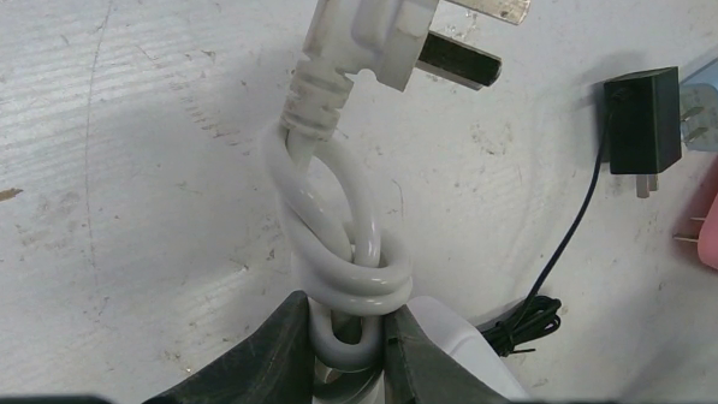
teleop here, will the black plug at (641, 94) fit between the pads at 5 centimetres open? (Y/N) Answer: Y
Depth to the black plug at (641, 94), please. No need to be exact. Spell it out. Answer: twenty-five centimetres
